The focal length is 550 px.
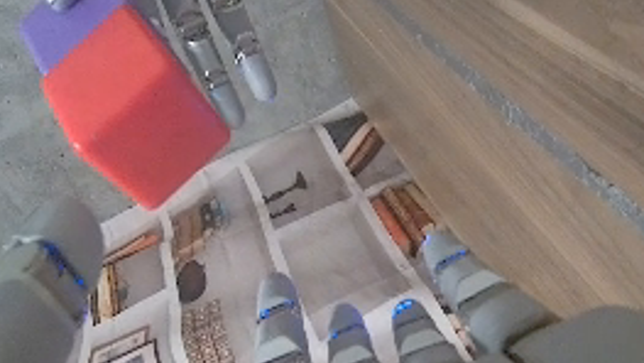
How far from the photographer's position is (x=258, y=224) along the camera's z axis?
86.5 centimetres

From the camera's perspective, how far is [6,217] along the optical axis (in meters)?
0.946

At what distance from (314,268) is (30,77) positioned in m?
0.501

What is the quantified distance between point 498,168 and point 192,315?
46.7 cm

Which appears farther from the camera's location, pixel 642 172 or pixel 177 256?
pixel 177 256

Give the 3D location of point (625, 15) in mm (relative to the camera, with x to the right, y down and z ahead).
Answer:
(149, -72, 279)

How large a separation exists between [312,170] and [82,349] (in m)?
0.436

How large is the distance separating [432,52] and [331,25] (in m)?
0.409

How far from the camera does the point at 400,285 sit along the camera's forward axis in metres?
0.675

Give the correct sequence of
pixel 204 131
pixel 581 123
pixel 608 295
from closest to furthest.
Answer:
pixel 204 131, pixel 581 123, pixel 608 295

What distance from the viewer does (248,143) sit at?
102.4cm

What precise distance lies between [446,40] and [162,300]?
1.738 feet

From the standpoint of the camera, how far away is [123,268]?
0.882 metres

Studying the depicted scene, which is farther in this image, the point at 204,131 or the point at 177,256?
the point at 177,256

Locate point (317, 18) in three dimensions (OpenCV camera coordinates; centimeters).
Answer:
(-0.7, -23.5, 93.4)

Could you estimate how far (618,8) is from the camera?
282 millimetres

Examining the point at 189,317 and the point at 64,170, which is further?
the point at 64,170

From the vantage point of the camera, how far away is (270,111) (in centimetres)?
99.1

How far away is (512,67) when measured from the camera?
406 millimetres

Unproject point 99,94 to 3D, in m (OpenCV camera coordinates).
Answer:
(-0.071, -0.024, 0.184)

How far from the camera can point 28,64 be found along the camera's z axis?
2.776 ft

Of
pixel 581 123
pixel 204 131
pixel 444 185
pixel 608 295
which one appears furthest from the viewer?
pixel 444 185
